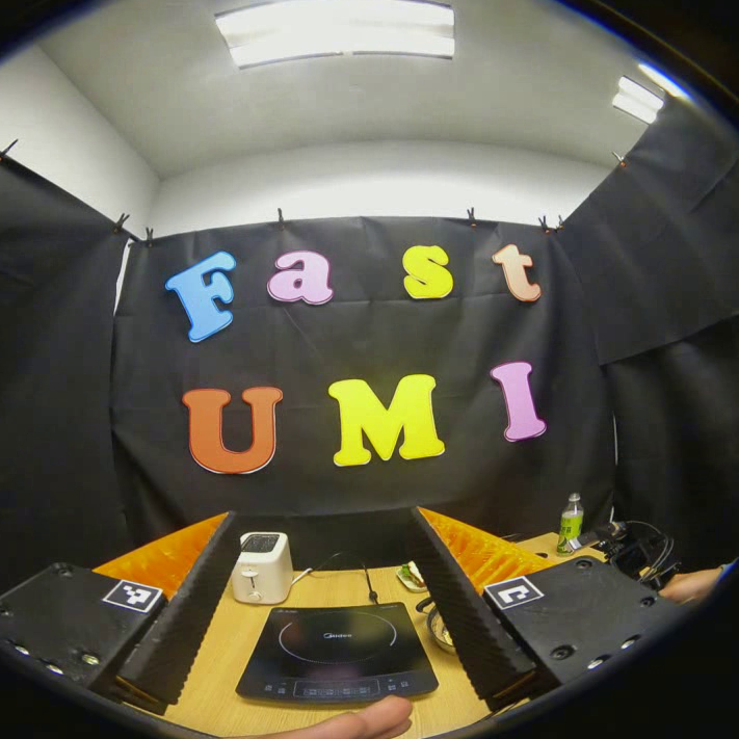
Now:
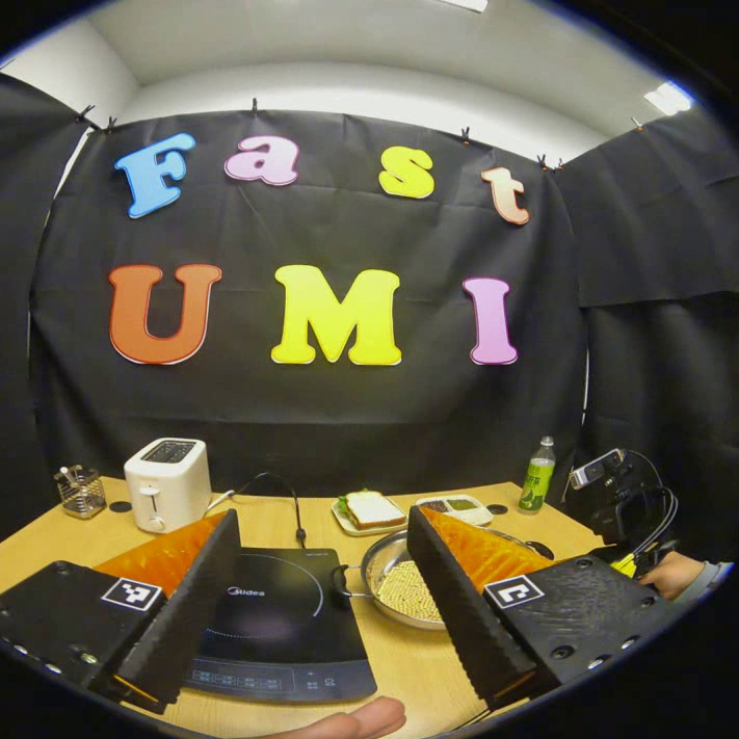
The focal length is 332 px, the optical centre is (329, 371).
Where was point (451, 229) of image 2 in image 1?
[474, 321]
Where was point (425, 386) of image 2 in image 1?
[468, 467]
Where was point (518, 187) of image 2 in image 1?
[526, 262]
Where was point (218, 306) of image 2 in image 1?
[283, 422]
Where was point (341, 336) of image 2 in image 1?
[391, 437]
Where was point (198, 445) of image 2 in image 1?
[281, 537]
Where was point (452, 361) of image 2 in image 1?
[489, 442]
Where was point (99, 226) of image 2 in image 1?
[163, 349]
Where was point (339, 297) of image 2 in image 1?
[385, 405]
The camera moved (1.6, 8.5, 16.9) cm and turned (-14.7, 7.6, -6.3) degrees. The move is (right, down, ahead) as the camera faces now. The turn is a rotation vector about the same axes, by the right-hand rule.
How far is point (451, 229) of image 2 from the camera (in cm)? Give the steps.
In image 1: (474, 321)
Lens distortion: too large to triangulate
Depth ≈ 93.8 cm
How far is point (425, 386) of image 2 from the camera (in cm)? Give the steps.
In image 1: (468, 467)
Lens distortion: too large to triangulate
Depth ≈ 91.4 cm
